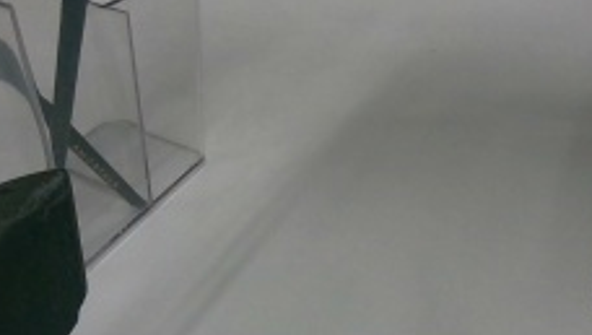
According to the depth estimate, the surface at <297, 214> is 23 cm from the camera.
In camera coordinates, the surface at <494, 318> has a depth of 20 cm.
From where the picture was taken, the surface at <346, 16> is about 40 cm away.
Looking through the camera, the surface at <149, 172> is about 22 cm away.
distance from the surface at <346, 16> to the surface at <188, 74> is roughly 21 cm
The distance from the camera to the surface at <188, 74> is 23 cm.
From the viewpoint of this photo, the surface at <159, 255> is 21 cm away.
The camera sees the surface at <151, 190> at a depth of 23 cm.
